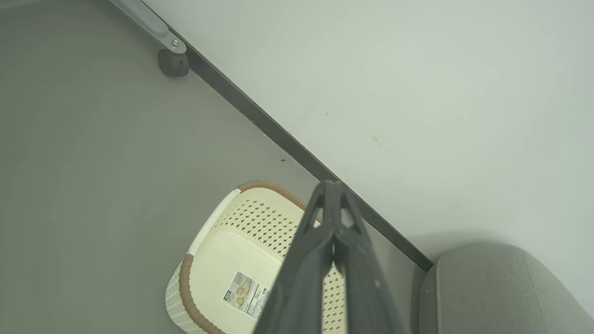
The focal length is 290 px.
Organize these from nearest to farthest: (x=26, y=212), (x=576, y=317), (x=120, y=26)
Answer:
(x=26, y=212) < (x=576, y=317) < (x=120, y=26)

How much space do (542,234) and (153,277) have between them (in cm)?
84.4

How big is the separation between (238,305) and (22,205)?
34.7 cm

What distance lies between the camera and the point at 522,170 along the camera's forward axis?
56.1 centimetres

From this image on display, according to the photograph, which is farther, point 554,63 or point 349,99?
point 349,99

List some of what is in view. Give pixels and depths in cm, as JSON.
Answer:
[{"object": "basket", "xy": [209, 251], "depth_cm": 52.7}]

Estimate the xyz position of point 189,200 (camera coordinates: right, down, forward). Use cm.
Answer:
(-19.8, 6.5, 55.4)

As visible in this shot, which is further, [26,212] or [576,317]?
[576,317]

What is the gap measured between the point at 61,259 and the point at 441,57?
686 mm

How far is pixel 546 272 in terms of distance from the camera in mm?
564

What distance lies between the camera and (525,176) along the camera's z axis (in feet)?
1.851

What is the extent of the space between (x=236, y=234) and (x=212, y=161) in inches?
6.52

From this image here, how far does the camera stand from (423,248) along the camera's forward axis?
796 mm

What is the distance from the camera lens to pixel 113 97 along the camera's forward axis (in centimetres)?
57.7

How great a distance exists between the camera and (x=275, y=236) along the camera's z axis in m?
0.571

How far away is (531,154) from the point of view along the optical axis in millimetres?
535

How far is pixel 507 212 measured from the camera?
0.626 metres

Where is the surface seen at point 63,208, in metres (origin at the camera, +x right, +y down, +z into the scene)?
(-0.337, 0.061, 0.438)
